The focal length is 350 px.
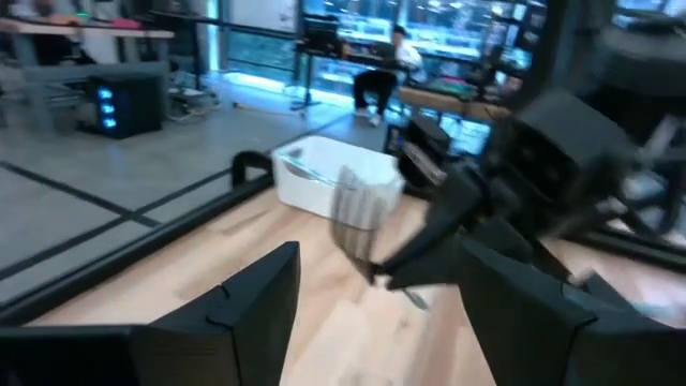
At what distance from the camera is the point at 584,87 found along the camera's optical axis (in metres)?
0.22

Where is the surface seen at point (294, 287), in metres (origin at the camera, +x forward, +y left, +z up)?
(0.096, 0.014, -0.025)

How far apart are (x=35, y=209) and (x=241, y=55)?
377.7 cm

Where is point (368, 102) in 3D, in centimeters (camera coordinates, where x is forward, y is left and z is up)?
(437.2, -27.2, 118.3)

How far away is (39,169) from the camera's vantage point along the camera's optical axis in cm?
231.2

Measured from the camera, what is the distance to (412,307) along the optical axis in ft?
1.30

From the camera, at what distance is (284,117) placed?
4.19 m

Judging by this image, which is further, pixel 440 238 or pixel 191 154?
pixel 191 154

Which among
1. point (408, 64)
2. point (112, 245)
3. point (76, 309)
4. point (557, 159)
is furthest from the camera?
point (408, 64)

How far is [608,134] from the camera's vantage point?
0.584ft

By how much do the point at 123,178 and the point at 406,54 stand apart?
318.8 cm

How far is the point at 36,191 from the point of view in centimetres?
207.4

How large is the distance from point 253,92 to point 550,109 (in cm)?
512.4

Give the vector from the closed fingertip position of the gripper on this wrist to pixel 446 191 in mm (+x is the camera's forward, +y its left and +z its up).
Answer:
(116, -55, 22)

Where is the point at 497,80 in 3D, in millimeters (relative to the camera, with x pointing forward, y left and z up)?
(1977, -866, 661)

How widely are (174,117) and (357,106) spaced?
2120 millimetres

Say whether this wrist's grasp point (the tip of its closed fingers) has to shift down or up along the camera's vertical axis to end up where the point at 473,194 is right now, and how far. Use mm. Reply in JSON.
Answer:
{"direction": "up", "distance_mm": 20}

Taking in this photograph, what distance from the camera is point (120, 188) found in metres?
2.22

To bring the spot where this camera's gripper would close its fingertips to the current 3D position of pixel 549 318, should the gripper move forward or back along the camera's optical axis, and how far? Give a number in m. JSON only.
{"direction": "back", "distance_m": 0.045}

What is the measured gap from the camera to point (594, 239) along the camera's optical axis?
0.56 meters

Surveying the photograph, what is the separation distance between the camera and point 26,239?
5.467 ft

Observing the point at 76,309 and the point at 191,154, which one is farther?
the point at 191,154

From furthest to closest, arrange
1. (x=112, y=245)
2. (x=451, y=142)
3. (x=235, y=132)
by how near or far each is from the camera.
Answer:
(x=235, y=132), (x=112, y=245), (x=451, y=142)

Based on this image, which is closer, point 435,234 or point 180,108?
point 435,234

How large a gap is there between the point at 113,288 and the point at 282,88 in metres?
4.99

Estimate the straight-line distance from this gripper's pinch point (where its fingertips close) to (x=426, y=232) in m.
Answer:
0.11

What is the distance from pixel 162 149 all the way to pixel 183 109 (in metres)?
1.06
